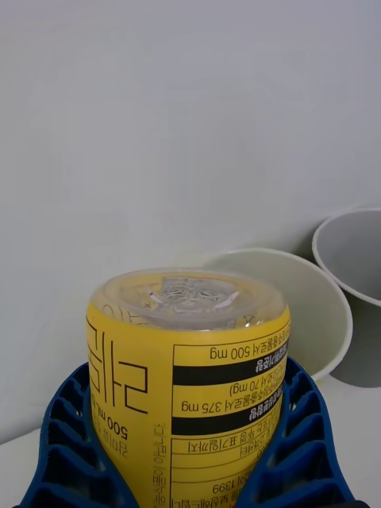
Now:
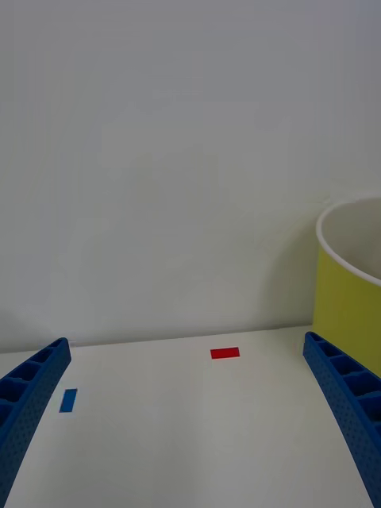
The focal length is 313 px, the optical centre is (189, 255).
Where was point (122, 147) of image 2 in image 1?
out of view
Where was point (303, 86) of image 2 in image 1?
[123, 196]
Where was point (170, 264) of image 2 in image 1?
[46, 365]
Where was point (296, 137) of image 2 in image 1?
[133, 236]
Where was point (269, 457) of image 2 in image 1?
out of view
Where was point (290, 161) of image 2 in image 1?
[134, 255]
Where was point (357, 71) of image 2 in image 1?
[172, 173]
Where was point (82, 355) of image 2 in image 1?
out of view
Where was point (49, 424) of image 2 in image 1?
out of view
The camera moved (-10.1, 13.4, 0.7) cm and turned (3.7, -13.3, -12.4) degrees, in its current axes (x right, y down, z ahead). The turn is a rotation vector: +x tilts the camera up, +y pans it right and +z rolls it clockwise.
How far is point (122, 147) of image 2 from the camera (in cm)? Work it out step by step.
In image 1: out of view, so can't triangulate
Estimated depth ≈ 35.7 cm
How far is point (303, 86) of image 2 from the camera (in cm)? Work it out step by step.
In image 1: (123, 196)
Lens distortion: small
With the camera's turn undone = (123, 196) rotated by (-3.7, 13.3, 12.4) degrees = (208, 213)
Disparity in y = 213 - 86 = 127 px
Pixels from centre = 213 - 255 = -42 px
Depth = (focal length * move down - pixels from centre * move ahead) / disparity = (313 * 13.4 - (-42) * 0.7) / 127 = (4194.2 - (-29.4)) / 127 = 4223.6 / 127 = 33.3 cm
